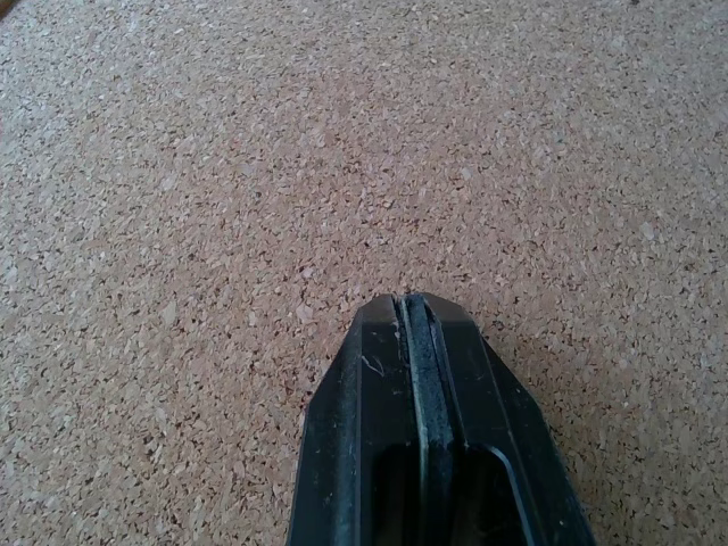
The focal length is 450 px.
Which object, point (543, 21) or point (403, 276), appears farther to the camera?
point (543, 21)

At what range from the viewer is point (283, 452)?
95 millimetres

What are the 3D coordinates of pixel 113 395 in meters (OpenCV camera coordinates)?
(-0.057, 0.027, 0.101)

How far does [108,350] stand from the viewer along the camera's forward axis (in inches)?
4.16

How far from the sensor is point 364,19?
147mm

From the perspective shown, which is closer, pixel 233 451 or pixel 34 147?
pixel 233 451

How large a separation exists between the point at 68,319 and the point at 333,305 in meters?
0.066

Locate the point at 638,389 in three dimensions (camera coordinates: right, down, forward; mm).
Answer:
(61, 25, 98)

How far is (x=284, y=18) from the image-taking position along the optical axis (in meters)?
0.149

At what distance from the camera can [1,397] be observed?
102 millimetres

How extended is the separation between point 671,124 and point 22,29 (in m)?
0.210

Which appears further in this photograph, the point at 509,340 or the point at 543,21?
the point at 543,21

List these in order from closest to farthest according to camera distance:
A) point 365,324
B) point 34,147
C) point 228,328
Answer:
point 365,324 < point 228,328 < point 34,147

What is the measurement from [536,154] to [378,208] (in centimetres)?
4.7

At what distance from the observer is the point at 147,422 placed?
0.324 ft

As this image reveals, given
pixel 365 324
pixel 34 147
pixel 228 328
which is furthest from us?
pixel 34 147

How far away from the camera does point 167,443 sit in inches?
3.81

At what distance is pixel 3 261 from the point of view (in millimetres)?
116

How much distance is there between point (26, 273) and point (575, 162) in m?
0.149

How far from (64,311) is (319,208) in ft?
0.225

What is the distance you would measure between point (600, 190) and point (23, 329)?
0.495 ft

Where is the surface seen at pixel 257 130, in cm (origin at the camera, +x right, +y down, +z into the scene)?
(-3.1, -4.2, 13.1)

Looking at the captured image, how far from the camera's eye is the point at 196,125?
0.132 metres
